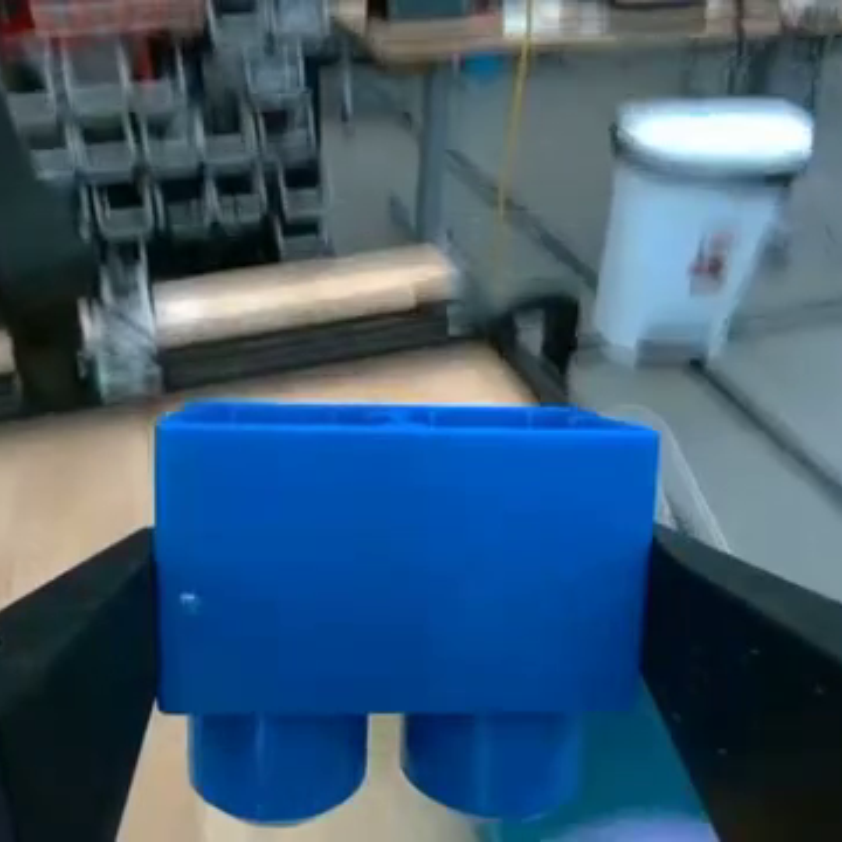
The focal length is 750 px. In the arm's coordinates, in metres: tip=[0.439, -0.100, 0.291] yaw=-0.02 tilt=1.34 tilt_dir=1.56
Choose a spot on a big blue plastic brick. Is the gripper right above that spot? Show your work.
Big blue plastic brick: pixel (401, 546)
Spot straight below the gripper: (391, 552)
Gap right in the image ≈ 0.000 m
Gap up in the image ≈ -0.013 m
Image right, in the arm's axes = (cos(yaw), sin(yaw)) = (cos(-0.02), sin(-0.02)) = (1.000, -0.020)
Image up, in the arm's axes = (-sin(yaw), cos(yaw)) = (0.020, 1.000)
Move = gap right × image right + gap up × image up = 0.000 × (1.000, -0.020) + (-0.013) × (0.020, 1.000) = (0.000, -0.013) m
Target = tip + move = (0.439, -0.100) + (0.000, -0.013) = (0.439, -0.113) m
Length of the move = √(0.000² + (-0.013)²) = 0.013 m
Lined up (within 0.02 m)? 0.013 < 0.02, so yes
